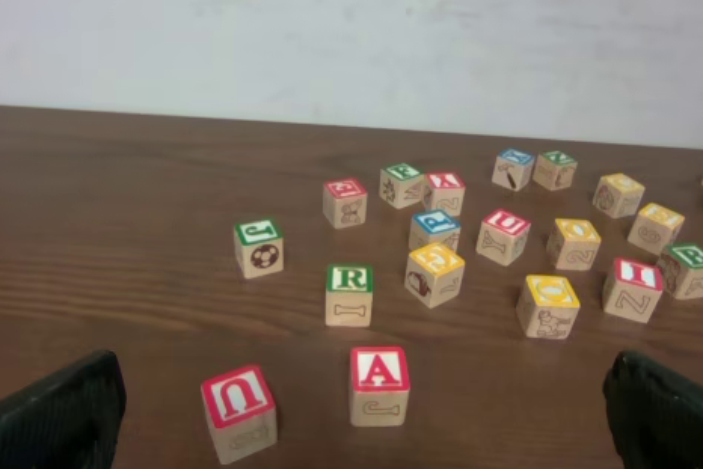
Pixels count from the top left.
**Question:** If you stood where the camera is, facing the same way, which way, left or right, would you turn your head to look straight at the cube at (x=546, y=309)?
A: left
B: right
**Answer:** B: right

**Question:** Pushing the block at (x=239, y=400) over toward the cube at (x=546, y=309): left or right, camera view?
A: right
B: left
**Answer:** A: right

